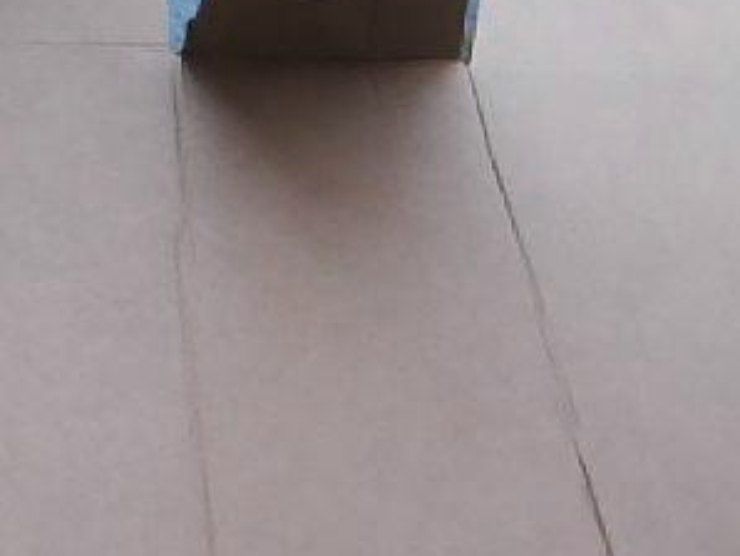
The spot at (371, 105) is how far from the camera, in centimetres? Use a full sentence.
From where the picture was taken, the spot at (371, 105) is about 44.9 cm away.
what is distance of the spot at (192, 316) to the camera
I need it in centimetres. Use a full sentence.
The depth of the spot at (192, 316) is 36.3 cm.
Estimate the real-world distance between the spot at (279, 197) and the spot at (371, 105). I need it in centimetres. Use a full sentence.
The spot at (279, 197) and the spot at (371, 105) are 6.3 cm apart.
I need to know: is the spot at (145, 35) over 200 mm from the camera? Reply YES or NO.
YES
